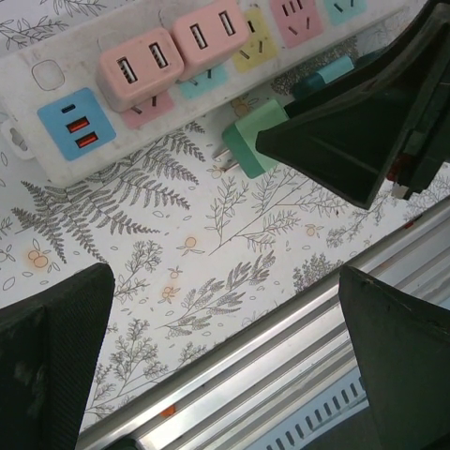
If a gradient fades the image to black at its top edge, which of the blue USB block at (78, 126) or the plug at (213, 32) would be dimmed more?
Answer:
the plug
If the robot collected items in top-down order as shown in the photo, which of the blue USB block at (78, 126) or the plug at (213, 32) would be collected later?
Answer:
the blue USB block
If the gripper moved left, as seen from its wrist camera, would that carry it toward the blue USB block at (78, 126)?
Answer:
yes
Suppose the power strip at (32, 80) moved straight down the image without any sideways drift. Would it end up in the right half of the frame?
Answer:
no
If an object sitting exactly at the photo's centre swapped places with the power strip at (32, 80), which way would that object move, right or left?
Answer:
left
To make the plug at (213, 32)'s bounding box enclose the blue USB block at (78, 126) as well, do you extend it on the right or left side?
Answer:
left
